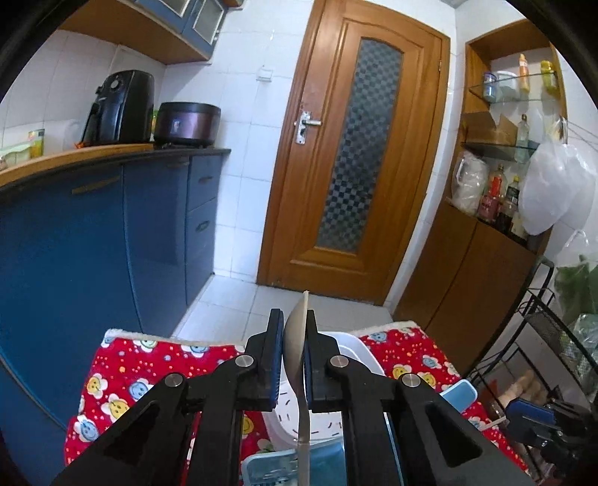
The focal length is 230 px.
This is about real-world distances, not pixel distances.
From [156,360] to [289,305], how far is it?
1.115 m

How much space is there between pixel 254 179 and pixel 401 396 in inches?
49.09

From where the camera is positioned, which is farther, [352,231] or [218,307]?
[352,231]

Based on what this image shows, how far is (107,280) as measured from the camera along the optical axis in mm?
441

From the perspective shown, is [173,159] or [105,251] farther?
[173,159]

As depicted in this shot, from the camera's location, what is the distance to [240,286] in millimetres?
1401

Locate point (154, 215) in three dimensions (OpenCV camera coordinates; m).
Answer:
(-0.442, -0.128, 0.627)

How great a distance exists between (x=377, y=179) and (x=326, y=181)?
0.288m

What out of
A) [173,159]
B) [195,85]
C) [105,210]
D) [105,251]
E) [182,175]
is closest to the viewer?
[105,210]

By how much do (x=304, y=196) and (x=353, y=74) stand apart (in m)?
0.741

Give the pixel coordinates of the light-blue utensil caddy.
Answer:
(269, 467)

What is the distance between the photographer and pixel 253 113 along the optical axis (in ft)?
3.383

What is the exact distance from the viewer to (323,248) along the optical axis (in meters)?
1.336

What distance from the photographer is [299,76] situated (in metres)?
0.917

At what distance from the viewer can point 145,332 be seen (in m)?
0.659

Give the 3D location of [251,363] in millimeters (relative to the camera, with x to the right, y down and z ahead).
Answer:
(-16, 39, 76)

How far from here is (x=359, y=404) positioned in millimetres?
56

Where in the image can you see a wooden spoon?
(295,337)

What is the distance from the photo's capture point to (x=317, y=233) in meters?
1.289
